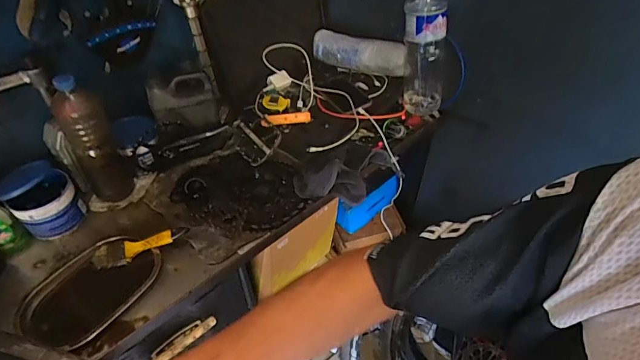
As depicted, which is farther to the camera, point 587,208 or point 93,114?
point 93,114

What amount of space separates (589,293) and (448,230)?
0.129 m

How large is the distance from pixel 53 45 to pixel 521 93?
3.092ft

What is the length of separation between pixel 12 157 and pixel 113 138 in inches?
6.54

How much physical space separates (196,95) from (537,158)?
2.973ft

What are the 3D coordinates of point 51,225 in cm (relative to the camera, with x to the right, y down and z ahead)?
(-48.8, 8.2, 71.6)

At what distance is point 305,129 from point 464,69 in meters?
0.356

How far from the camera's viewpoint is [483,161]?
3.611 feet

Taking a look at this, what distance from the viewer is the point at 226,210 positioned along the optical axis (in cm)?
77.0

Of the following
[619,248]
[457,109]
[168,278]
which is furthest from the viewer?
[457,109]

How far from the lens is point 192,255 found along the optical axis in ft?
2.361

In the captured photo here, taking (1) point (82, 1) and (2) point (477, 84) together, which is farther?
(2) point (477, 84)

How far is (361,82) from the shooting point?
984 millimetres

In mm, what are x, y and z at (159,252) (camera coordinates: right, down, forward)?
(-285, 129, 696)

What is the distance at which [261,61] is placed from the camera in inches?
36.46

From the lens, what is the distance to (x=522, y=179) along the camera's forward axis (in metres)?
1.140

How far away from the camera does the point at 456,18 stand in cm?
75.1

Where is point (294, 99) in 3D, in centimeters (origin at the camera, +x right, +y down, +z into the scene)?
(-6.5, -20.8, 101.5)

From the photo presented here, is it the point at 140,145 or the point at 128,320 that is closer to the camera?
the point at 128,320

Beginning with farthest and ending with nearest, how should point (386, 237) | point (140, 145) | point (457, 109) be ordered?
point (386, 237) → point (457, 109) → point (140, 145)

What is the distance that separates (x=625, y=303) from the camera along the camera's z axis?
0.683 feet

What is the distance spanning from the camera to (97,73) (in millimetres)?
738

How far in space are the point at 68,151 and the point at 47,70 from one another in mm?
141
